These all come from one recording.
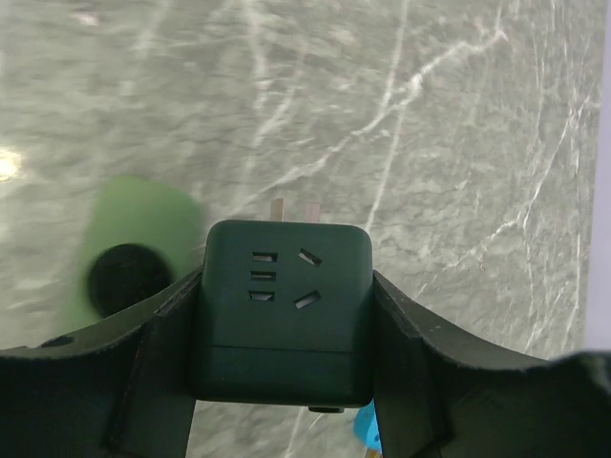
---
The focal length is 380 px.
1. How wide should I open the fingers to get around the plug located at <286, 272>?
About 5.5 cm.
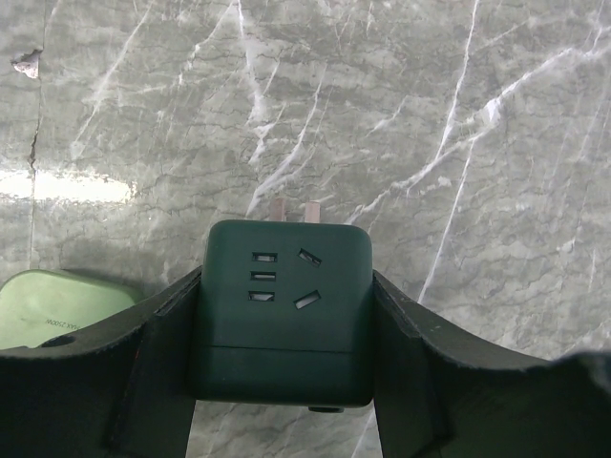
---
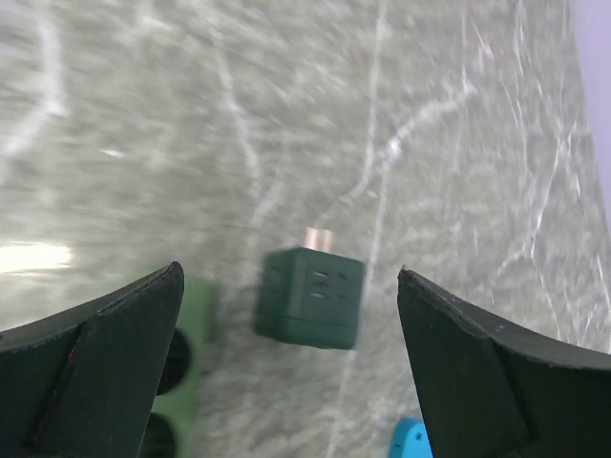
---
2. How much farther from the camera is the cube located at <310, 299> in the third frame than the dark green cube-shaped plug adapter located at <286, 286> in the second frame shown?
10.4 cm.
